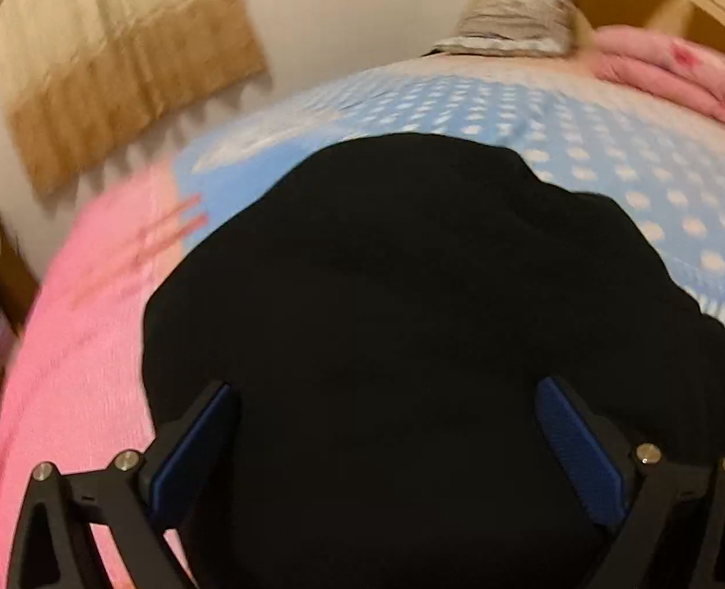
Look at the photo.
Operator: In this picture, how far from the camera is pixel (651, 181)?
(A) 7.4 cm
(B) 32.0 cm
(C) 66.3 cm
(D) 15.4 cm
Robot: (B)
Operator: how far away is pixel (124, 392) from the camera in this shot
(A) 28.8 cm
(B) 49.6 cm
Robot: (A)
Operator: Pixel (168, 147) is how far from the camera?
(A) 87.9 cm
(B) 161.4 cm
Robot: (B)
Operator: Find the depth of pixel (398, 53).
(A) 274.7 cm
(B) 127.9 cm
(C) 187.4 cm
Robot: (C)
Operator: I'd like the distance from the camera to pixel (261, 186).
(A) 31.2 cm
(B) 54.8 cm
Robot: (B)
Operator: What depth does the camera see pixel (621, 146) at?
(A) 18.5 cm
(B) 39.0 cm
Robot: (B)
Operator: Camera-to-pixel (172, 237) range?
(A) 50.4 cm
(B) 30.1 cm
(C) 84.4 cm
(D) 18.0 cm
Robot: (A)
